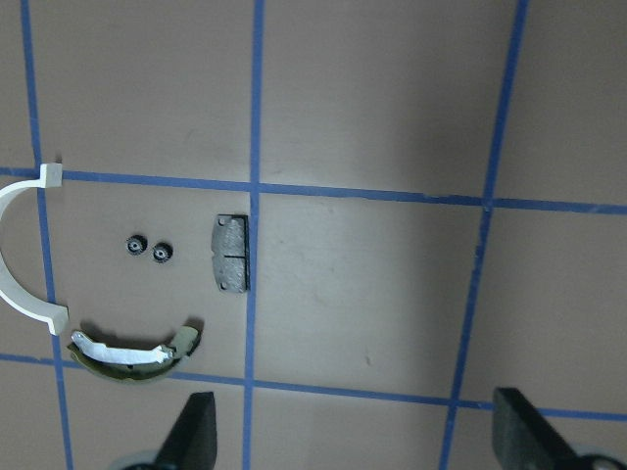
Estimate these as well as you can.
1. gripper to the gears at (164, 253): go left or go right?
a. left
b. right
a.
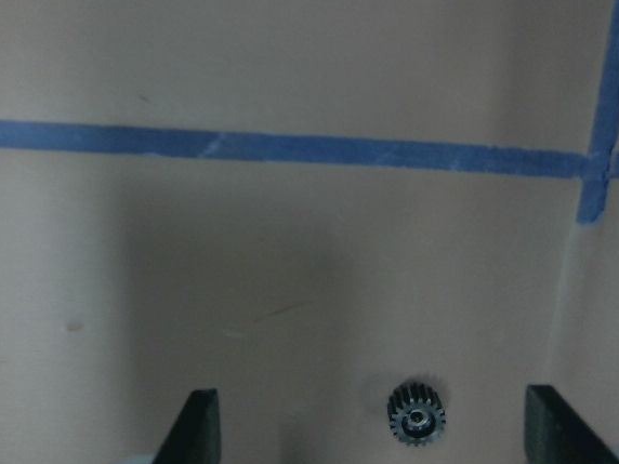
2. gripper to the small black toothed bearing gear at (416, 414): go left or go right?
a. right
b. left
a.
